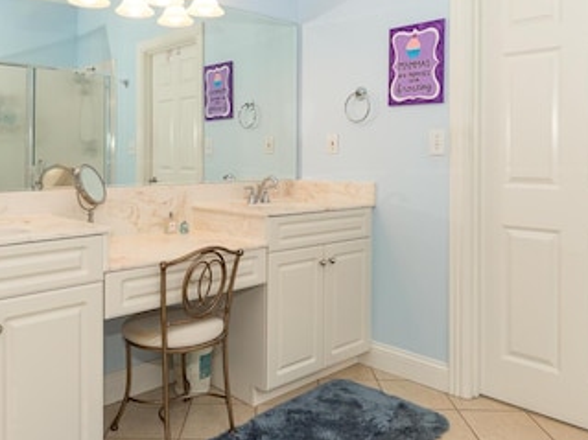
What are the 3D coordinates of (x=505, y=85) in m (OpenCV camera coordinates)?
(0.97, -0.63, 2.54)

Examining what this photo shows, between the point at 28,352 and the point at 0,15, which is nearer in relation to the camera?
the point at 28,352

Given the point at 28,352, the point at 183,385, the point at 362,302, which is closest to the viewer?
the point at 28,352

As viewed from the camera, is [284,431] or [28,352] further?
[284,431]

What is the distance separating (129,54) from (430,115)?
58.3 inches

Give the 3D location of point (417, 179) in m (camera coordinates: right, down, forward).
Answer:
(0.61, -0.22, 2.78)

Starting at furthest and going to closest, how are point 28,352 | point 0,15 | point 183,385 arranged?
point 183,385
point 0,15
point 28,352

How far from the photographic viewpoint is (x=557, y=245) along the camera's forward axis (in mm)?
2483

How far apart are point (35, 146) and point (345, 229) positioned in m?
1.52

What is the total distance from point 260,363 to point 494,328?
3.67 ft

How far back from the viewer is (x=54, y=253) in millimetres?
1735

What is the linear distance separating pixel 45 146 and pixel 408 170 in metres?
1.73

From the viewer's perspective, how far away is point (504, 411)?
264 centimetres

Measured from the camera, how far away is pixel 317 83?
3.15 meters

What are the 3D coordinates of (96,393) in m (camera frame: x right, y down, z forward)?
(-0.67, 0.58, 1.89)

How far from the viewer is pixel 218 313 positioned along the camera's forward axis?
233 centimetres

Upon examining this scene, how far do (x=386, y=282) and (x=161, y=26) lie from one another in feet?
5.73

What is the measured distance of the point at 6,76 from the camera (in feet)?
6.70

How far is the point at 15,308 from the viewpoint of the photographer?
5.43 feet

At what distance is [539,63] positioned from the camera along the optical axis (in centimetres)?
243

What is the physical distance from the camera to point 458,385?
2752 millimetres

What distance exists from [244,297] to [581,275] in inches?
57.3
